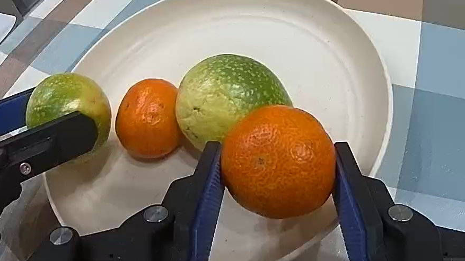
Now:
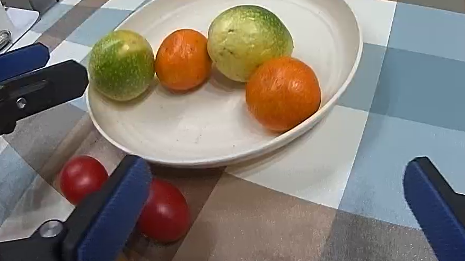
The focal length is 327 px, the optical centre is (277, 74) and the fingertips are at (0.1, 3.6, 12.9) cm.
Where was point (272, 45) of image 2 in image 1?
[260, 105]
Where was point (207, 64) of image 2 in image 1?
[178, 127]
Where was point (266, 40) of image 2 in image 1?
[251, 101]
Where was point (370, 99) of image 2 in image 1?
[399, 167]
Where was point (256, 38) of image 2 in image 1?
[239, 100]
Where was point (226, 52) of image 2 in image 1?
[201, 115]
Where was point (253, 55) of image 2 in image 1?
[235, 120]
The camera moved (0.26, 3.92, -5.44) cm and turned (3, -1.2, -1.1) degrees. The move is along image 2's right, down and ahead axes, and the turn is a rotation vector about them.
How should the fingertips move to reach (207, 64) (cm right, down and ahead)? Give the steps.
In image 1: (178, 127)
Lens distortion: small
Corrected for the turn = (178, 127) rotated by (-3, 1.2, 1.1) degrees = (183, 142)
Shift in y = 142 − 64 = 78 px
Pixels from centre = 142 − 74 = 68 px
Depth = (focal length × move down − pixels from centre × move ahead) ÷ shift = (327 × 3.92 − 68 × (-5.44)) ÷ 78 = (1281.84 − (-369.92)) ÷ 78 = 1651.76 ÷ 78 = 21.2 cm
Right of the camera = (x − centre x) × depth ÷ focal length = (207 − 277) × 21.2 ÷ 327 = -4.5 cm
Down from the camera = (y − centre y) × depth ÷ focal length = (64 − 74) × 21.2 ÷ 327 = -0.6 cm
From the fingertips = (right, down, depth) − fingertips = (-4.5, -0.6, 21.2) − (0.1, 3.6, 12.9) = (-4.6, -4.2, 8.3) cm
Between the fingers? no
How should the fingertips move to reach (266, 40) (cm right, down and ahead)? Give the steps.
In image 1: (251, 101)
Lens distortion: small
Corrected for the turn = (251, 101) rotated by (-3, 1.2, 1.1) degrees = (257, 118)
Shift in y = 118 − 40 = 78 px
Pixels from centre = 118 − 74 = 44 px
Depth = (focal length × move down − pixels from centre × move ahead) ÷ shift = (327 × 3.92 − 44 × (-5.44)) ÷ 78 = (1281.84 − (-239.36)) ÷ 78 = 1521.2 ÷ 78 = 19.5 cm
Right of the camera = (x − centre x) × depth ÷ focal length = (266 − 277) × 19.5 ÷ 327 = -0.7 cm
Down from the camera = (y − centre y) × depth ÷ focal length = (40 − 74) × 19.5 ÷ 327 = -2.0 cm
From the fingertips = (right, down, depth) − fingertips = (-0.7, -2.0, 19.5) − (0.1, 3.6, 12.9) = (-0.8, -5.6, 6.6) cm
Between the fingers? no
